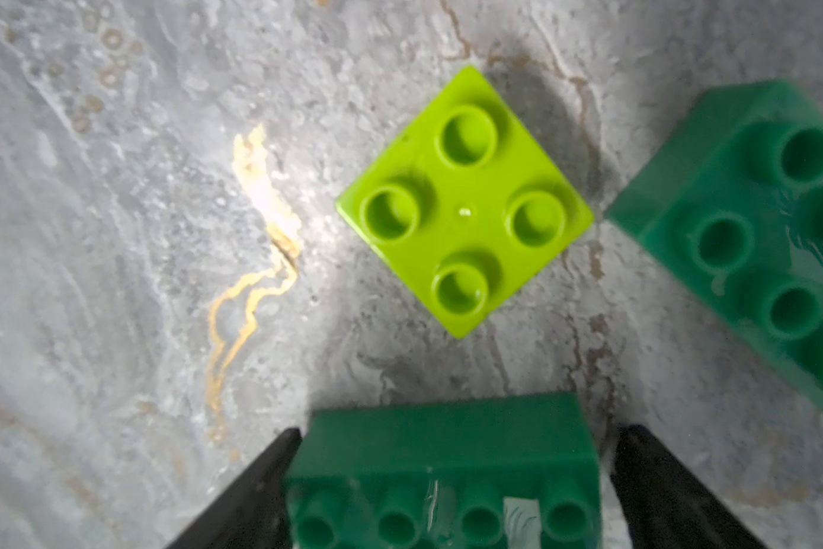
Is the tool tip left of the dark-green rectangular plastic brick at pixel (753, 206)?
yes
sideways and vertical correction to aim the gripper at the lime brick at pixel (466, 208)?
0.1 cm left, 6.2 cm up
Is the dark-green rectangular plastic brick at pixel (753, 206) higher or lower than the gripper's aim point in the wrist camera, and by what distance?
6.4 cm up
